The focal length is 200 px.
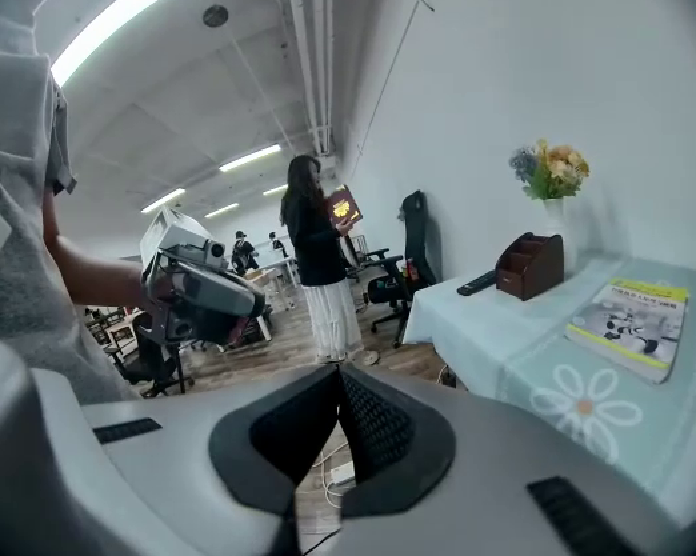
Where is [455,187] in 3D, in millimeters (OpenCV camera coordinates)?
(675, -558, 1111)

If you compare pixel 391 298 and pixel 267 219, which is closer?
pixel 391 298

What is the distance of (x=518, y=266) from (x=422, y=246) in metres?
1.168

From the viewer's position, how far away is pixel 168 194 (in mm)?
3069

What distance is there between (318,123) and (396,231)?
85.76 inches

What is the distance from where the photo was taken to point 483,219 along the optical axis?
38.04 inches

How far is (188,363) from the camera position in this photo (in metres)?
2.221

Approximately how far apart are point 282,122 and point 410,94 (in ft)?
9.918

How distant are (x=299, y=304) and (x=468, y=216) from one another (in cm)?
297.3

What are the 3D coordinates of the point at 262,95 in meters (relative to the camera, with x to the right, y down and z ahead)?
(-1.345, -2.882, 2.329)

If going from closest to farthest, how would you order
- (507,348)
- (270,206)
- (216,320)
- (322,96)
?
(216,320) < (507,348) < (322,96) < (270,206)

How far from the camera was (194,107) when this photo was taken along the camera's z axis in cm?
199.1

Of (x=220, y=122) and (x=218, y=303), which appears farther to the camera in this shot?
(x=220, y=122)

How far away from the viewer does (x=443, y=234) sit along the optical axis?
1.437 m

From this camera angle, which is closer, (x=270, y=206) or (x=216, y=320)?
(x=216, y=320)

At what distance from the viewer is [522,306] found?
374 millimetres

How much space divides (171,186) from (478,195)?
18.853 ft

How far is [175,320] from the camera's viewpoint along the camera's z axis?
0.184 meters

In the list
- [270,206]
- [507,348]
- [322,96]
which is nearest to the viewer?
[507,348]

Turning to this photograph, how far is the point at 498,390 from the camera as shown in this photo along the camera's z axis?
0.918ft

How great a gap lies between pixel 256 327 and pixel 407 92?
113.63 inches

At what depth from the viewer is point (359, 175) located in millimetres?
3416

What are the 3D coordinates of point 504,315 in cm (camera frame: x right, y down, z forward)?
(33.6, 8.3, 37.3)
